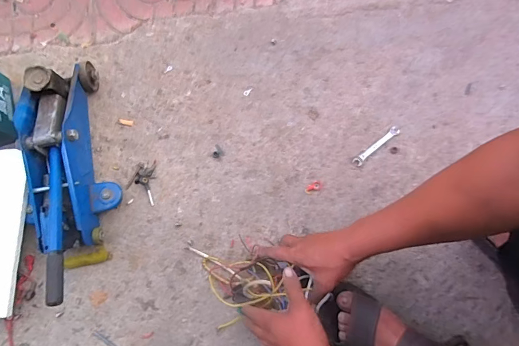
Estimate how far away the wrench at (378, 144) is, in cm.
69.3
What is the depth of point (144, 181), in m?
0.68
